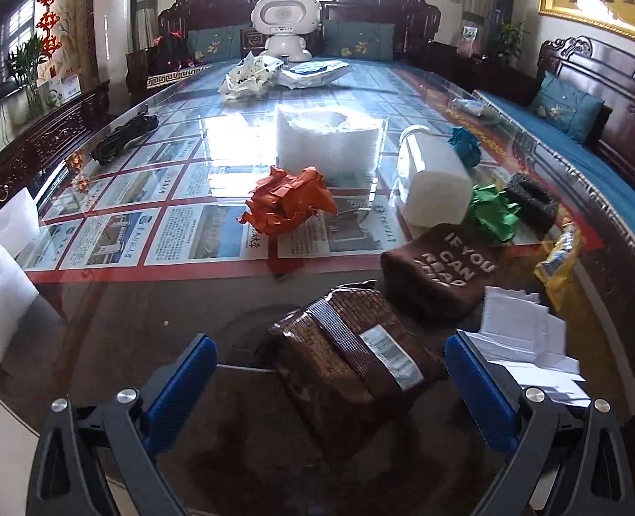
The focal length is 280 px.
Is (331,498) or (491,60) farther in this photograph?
(491,60)

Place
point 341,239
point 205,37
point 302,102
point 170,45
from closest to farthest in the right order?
point 341,239 < point 302,102 < point 170,45 < point 205,37

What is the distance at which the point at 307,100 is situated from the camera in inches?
18.46

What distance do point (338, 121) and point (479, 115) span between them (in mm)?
469

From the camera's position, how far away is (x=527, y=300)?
145 millimetres

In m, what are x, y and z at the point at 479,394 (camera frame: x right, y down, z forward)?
(0.053, 0.046, 0.075)

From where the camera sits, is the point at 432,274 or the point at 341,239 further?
the point at 341,239

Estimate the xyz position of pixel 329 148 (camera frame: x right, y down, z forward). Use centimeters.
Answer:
(1.0, -9.7, 23.7)

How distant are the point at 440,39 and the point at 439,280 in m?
2.42

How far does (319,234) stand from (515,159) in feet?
1.25

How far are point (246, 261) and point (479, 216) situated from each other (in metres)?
0.18

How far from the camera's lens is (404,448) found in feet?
0.36

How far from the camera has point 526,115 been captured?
40.81 inches

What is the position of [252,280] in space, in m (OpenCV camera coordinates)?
(-0.042, 0.015, 0.180)

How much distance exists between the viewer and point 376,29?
1.51 metres

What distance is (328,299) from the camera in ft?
0.45

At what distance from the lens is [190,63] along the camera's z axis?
153.7cm

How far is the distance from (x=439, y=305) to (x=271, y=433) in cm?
11.6

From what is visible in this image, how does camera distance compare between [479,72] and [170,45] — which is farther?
[170,45]

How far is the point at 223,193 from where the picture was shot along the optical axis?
0.808 ft

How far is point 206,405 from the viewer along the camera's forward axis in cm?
12.4

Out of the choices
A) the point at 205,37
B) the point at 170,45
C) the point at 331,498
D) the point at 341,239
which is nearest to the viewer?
the point at 331,498

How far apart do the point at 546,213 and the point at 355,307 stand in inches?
9.12
